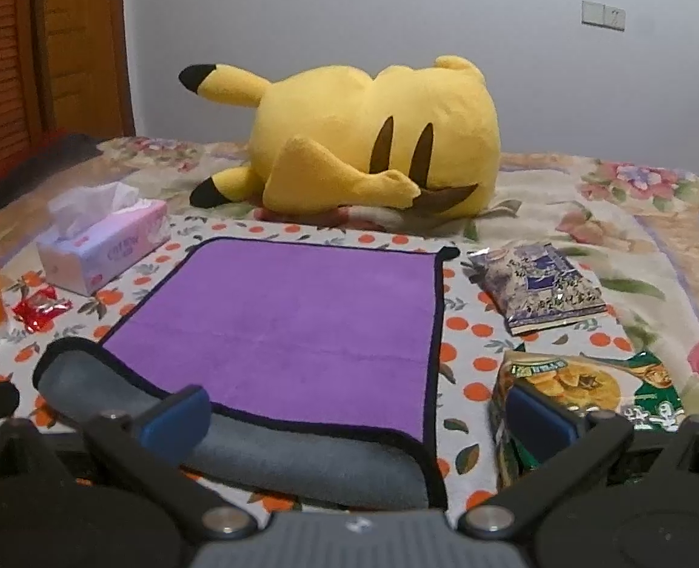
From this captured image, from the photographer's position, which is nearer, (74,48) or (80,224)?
(80,224)

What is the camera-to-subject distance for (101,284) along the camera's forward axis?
45.3cm

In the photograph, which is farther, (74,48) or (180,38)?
(180,38)

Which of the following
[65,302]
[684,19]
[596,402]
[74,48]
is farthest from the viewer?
[74,48]

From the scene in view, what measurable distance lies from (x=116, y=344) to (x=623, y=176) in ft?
3.075

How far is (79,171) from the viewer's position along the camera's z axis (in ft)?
2.621

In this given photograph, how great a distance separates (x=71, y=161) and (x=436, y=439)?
937mm

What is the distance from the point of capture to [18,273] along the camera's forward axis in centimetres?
49.0

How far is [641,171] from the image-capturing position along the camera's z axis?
2.629 feet

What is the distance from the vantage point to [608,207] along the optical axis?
70.3cm

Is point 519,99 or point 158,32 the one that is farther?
point 158,32

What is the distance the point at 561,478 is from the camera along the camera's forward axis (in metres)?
0.064

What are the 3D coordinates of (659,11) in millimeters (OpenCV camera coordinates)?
(1131, -1002, 1119)

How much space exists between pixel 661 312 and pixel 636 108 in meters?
1.351

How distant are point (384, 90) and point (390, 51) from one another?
1.049 m

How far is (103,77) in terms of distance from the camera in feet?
5.160

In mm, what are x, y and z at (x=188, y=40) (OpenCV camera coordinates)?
(-689, -1027, 1618)

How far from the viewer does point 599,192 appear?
753 millimetres

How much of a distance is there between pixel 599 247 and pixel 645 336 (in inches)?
7.89

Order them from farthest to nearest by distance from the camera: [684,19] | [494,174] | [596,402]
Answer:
[684,19], [494,174], [596,402]

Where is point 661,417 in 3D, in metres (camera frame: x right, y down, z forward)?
(0.210, 0.091, 0.240)

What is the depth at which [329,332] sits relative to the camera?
38.7cm

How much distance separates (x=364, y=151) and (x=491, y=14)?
1.160 m
